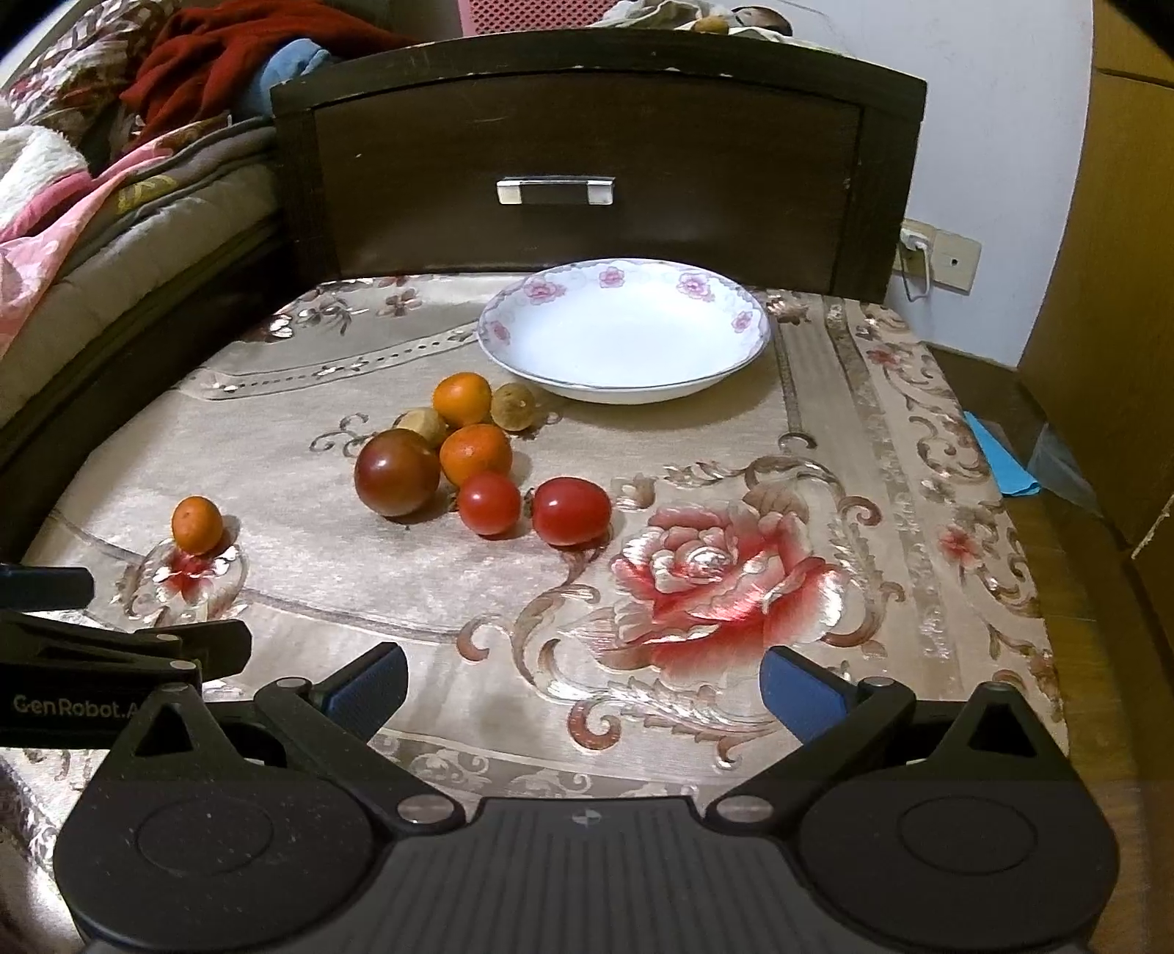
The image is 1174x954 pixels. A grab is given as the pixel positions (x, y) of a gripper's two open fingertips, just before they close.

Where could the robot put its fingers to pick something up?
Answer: [[168, 564], [239, 506]]

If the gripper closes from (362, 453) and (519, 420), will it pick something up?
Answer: No

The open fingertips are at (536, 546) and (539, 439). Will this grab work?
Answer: No

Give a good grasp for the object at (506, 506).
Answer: [[354, 500], [527, 465]]

